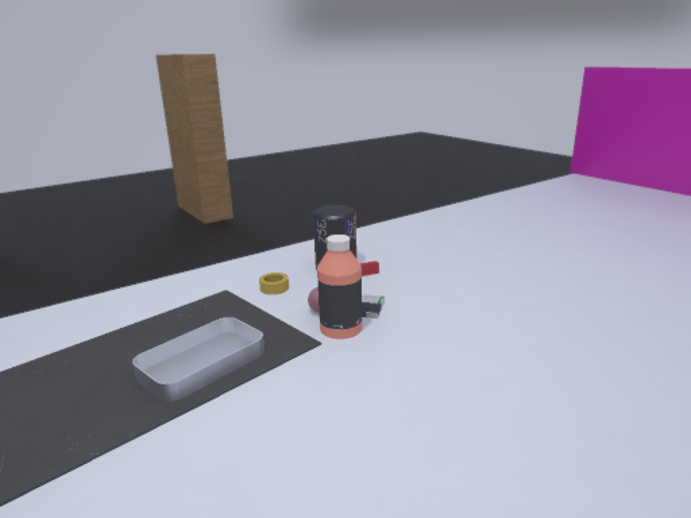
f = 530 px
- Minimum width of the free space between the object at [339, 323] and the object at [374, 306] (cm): 0.8 cm
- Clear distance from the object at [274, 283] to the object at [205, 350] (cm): 12.9 cm
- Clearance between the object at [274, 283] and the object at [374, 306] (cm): 12.8 cm
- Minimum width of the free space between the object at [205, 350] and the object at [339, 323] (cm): 8.6 cm
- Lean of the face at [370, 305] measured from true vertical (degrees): 88 deg
